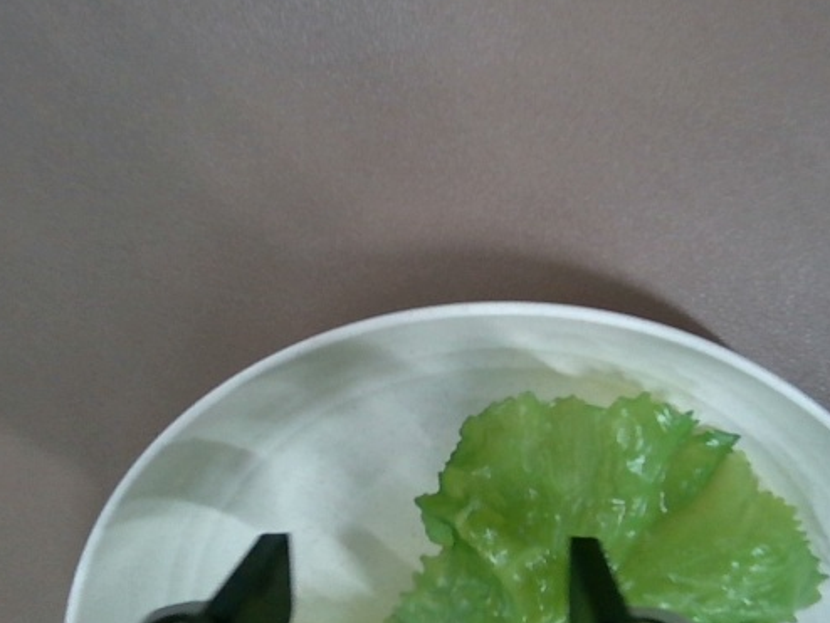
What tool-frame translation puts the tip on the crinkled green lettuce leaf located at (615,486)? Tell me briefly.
Looks like 4.4 cm right, 3.1 cm up and 1.3 cm back.
